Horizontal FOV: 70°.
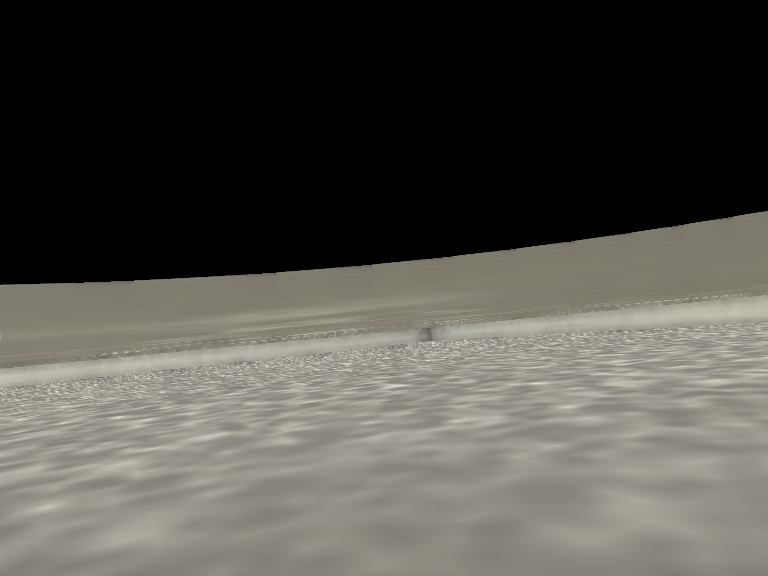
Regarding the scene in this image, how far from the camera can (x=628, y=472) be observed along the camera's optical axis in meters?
0.391

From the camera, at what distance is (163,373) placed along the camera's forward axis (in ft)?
10.499

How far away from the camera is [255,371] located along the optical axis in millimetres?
2386

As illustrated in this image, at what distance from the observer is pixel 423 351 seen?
279.3 centimetres

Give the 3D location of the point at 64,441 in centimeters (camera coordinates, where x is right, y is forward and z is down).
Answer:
(-47.8, 81.4, 23.0)

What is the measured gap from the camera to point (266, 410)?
3.138 ft

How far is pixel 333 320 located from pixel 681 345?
1691 mm

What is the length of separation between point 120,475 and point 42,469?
0.464ft

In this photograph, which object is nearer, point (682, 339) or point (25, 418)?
point (25, 418)

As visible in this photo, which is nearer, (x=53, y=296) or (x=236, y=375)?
(x=53, y=296)

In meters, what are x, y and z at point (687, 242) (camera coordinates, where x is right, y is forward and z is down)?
(0.013, 0.023, -0.002)

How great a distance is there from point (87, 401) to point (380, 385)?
0.927 meters

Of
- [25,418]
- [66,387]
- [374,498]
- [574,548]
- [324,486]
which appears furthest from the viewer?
[66,387]

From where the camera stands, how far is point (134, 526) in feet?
1.232

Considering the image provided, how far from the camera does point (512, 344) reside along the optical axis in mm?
2619

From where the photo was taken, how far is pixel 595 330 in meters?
3.261

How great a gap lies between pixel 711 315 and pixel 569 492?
8.901 ft

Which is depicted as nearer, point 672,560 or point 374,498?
point 672,560

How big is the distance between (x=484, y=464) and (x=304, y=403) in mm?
605

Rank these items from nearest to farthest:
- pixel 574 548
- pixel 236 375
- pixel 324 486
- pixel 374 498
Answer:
pixel 574 548
pixel 374 498
pixel 324 486
pixel 236 375

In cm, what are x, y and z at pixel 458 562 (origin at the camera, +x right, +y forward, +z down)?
(3.7, 26.9, 13.6)

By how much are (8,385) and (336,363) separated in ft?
7.752

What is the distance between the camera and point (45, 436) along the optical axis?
892 mm
